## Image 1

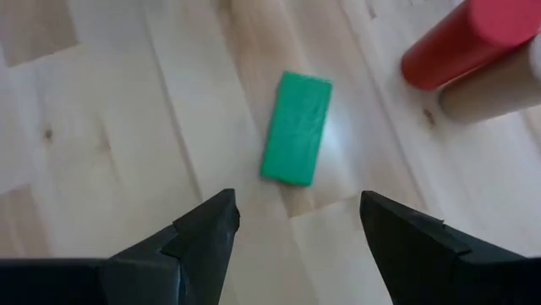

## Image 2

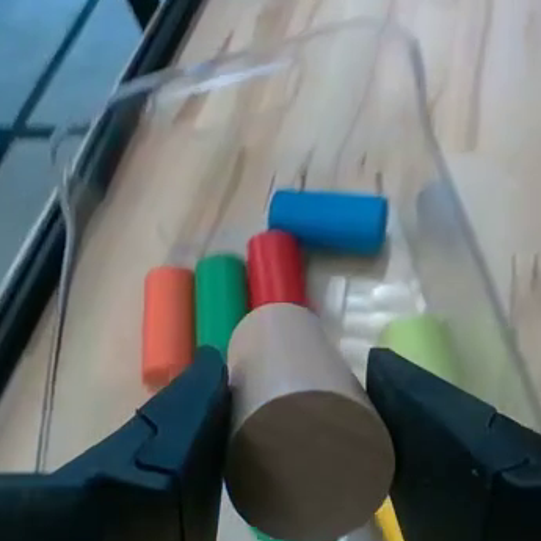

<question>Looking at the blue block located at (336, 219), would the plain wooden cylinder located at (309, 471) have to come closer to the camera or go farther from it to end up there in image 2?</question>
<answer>farther</answer>
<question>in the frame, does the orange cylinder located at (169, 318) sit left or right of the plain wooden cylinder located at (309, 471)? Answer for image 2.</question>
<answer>left</answer>
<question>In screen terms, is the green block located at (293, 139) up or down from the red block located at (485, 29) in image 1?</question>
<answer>down</answer>
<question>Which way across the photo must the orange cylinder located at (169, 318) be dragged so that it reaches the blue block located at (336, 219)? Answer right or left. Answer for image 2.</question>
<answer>right</answer>
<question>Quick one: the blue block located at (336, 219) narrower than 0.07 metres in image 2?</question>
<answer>Yep</answer>
